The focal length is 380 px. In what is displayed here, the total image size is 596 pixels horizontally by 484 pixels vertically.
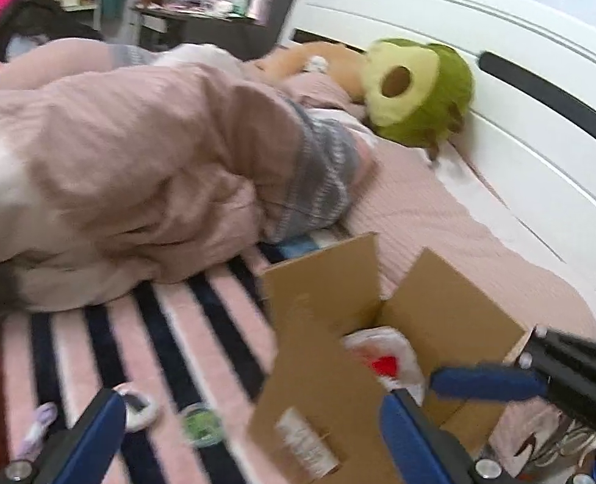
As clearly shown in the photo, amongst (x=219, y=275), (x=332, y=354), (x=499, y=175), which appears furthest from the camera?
(x=499, y=175)

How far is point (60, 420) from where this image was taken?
0.27 metres

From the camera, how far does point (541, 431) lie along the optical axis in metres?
0.39

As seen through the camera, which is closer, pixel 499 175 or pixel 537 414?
pixel 537 414

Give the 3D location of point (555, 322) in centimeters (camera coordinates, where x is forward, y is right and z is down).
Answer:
(43.3, 37.2, 9.8)

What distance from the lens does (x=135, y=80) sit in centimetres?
34.8

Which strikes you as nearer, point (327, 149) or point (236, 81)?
point (236, 81)

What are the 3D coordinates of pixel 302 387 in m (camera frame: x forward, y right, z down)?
(0.242, 0.004, 0.099)

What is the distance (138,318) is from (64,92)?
27.1 cm

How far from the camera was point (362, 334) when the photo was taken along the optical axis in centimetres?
33.8

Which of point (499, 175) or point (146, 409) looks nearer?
point (146, 409)

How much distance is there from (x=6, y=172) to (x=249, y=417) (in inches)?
13.01

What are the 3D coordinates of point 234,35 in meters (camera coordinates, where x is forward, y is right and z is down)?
(1.324, -0.226, -0.840)

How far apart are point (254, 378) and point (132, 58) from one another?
61.1 cm

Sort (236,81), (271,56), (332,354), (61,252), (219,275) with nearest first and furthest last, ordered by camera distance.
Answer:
(332,354) < (61,252) < (236,81) < (219,275) < (271,56)

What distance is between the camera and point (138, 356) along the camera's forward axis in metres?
0.36

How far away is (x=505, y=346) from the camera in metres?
0.29

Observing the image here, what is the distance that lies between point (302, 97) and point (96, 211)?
0.49 m

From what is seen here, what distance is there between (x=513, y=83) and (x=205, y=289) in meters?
0.80

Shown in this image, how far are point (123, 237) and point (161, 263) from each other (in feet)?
0.24

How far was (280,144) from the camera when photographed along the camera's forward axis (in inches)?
19.26

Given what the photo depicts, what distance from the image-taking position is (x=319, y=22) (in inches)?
47.72

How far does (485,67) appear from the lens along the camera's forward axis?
0.76 m
